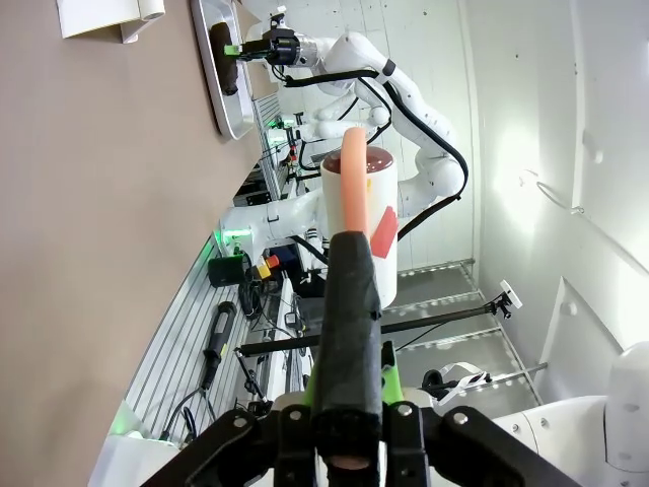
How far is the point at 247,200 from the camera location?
2.424 meters

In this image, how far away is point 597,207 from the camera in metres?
2.150

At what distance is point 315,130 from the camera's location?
7.885 feet

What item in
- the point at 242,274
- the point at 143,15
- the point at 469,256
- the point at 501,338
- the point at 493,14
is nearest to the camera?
the point at 143,15

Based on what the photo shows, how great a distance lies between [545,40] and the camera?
2.244m

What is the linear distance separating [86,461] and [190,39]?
0.696 meters

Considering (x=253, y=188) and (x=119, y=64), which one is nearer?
(x=119, y=64)

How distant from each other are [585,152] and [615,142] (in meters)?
0.347

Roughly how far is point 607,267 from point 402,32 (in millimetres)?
3175

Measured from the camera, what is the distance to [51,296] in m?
0.234

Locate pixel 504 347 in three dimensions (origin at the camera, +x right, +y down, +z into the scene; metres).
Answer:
(2.019, 1.108, 3.701)

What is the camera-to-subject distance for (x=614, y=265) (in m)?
2.042

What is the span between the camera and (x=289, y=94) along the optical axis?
3.432 m

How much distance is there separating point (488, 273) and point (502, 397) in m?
1.705

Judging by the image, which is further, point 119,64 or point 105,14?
point 119,64

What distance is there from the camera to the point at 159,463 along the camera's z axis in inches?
13.83

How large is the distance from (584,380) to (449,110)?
10.622 feet

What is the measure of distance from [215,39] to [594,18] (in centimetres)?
247.8

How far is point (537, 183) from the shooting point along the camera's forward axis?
2948 mm

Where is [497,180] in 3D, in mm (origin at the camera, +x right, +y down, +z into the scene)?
(1941, -777, 3784)

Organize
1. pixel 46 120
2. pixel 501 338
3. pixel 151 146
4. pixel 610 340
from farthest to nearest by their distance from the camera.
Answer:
pixel 501 338 → pixel 610 340 → pixel 151 146 → pixel 46 120

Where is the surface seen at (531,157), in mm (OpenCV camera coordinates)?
(1921, -848, 2971)

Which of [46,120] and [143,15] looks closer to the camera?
[46,120]
